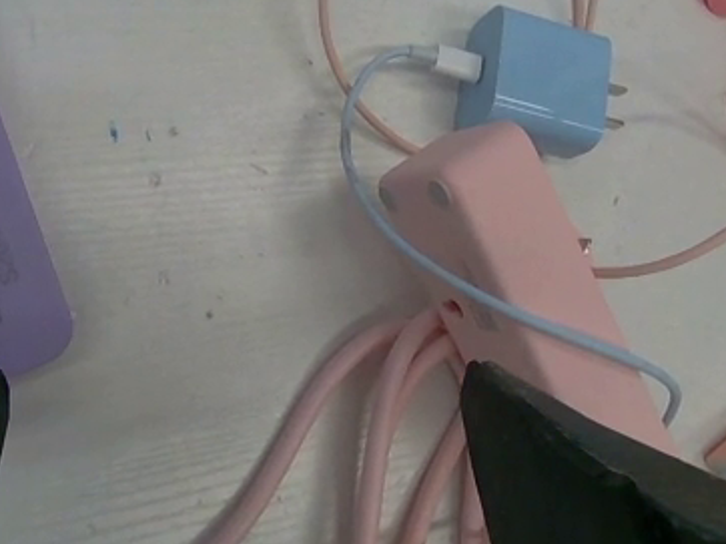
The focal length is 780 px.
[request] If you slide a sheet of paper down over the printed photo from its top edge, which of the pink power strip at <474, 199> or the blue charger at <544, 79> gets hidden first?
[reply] the blue charger
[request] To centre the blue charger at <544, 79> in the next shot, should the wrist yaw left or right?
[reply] right
